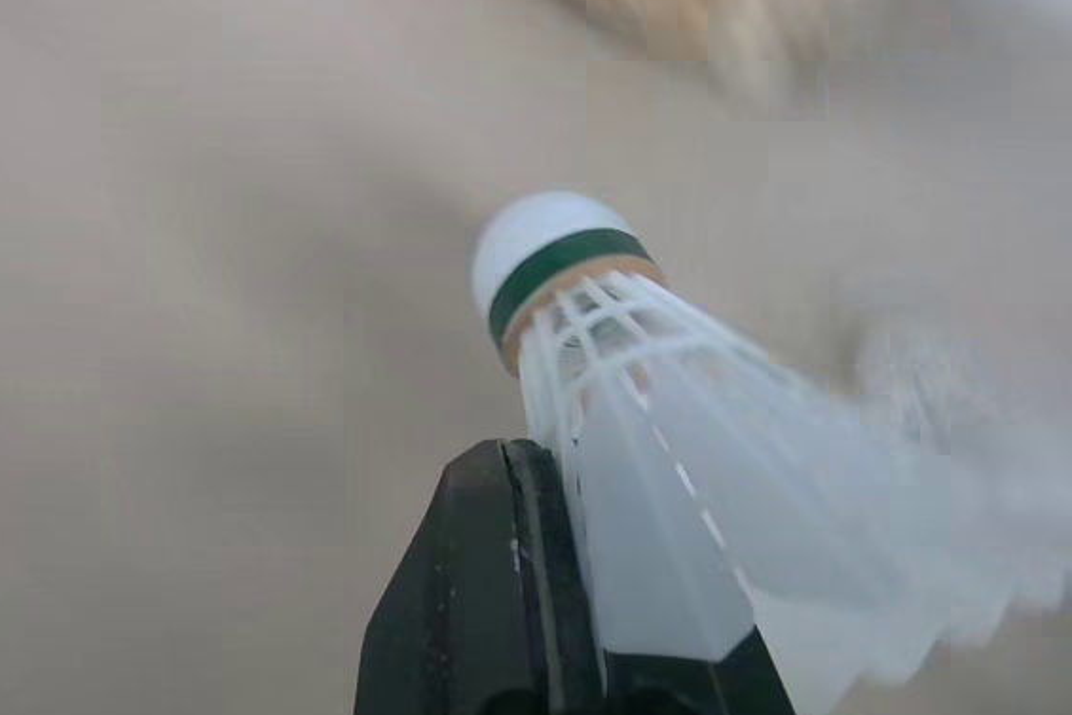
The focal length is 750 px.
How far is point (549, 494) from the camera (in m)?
0.071
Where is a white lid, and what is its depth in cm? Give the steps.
Location: (534, 222)
Edges: (473, 276), (599, 203)
Size in the image = √((599 - 473)² + (276 - 203)²) = 146 px
Actual size ≈ 2.1 cm
Distance from the camera = focal length × actual size / size in the image = 750 × 2.1 / 146 = 10.8 cm
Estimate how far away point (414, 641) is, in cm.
6.1
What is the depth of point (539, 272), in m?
0.098
